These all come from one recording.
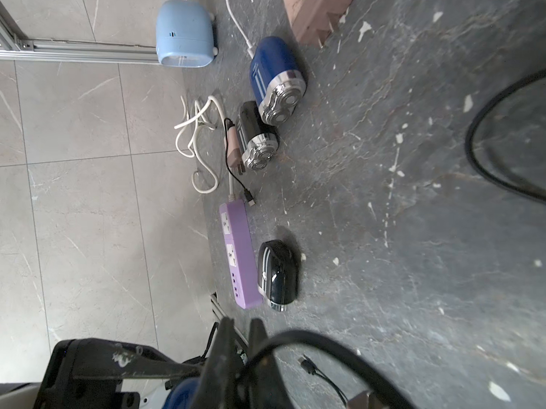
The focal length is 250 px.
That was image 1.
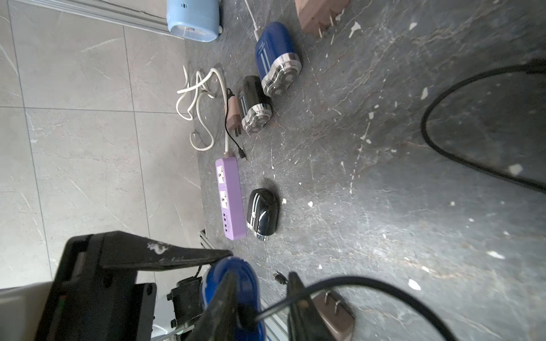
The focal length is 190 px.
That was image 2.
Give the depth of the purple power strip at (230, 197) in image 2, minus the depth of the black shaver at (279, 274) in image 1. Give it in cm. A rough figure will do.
11
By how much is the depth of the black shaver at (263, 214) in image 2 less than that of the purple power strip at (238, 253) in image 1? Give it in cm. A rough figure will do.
11
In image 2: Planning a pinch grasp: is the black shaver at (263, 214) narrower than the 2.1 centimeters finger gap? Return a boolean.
false
